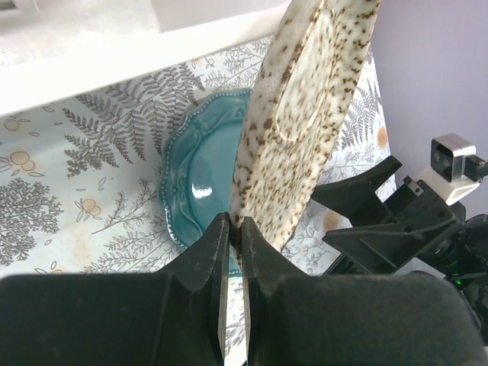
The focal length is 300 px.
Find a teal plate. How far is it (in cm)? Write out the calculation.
Position in the image: (200, 152)
Endpoints: (183, 247), (212, 95)
Apparent span = sqrt((212 - 183)^2 + (247 - 95)^2) = 155 px
Real span: about 14.9 cm
Distance = focal length * real span / apparent span = 300 * 14.9 / 155 = 28.8 cm
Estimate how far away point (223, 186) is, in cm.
32.6
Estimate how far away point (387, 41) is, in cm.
53.6
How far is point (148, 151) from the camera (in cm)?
27.9
